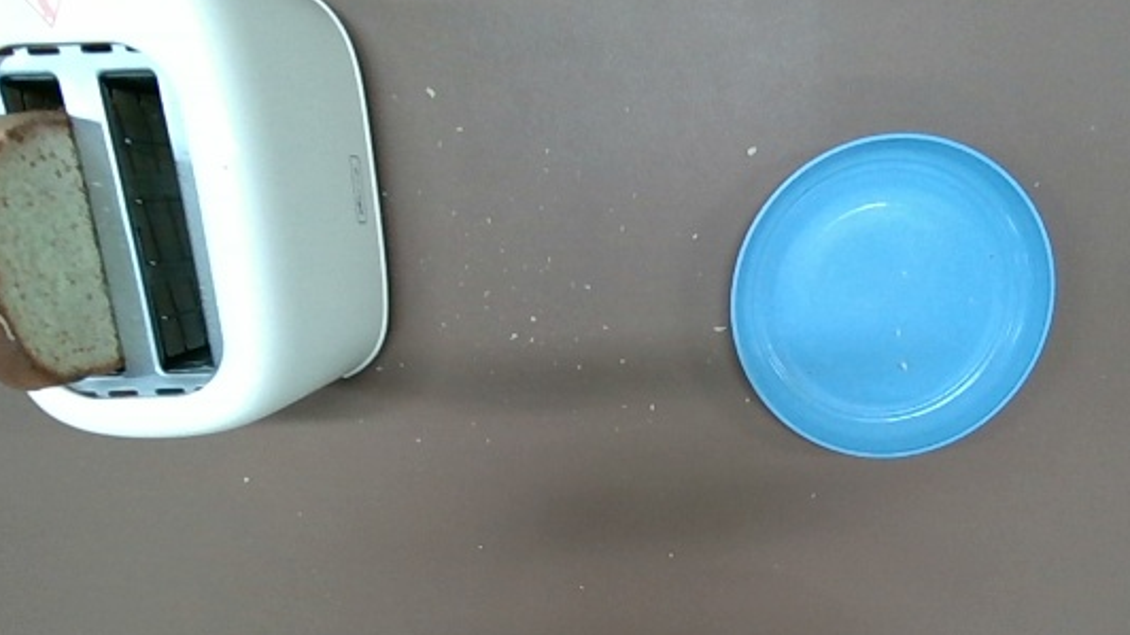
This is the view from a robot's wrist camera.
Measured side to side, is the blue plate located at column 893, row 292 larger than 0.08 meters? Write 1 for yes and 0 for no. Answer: 1
